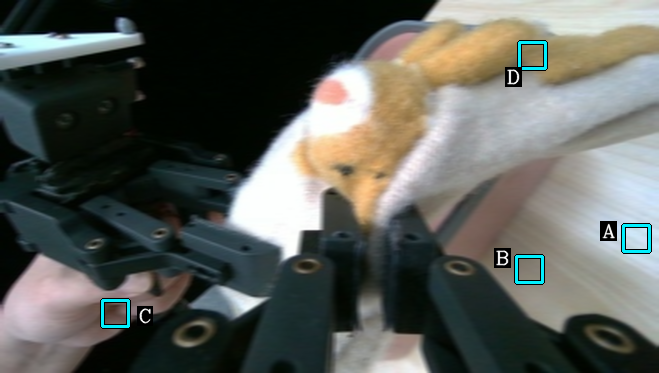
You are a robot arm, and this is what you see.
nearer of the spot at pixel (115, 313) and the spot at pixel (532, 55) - the spot at pixel (532, 55)
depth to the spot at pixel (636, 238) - 8 in
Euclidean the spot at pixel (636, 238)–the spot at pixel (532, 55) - 8 in
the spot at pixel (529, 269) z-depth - 10 in
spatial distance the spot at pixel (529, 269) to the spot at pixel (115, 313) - 11 in
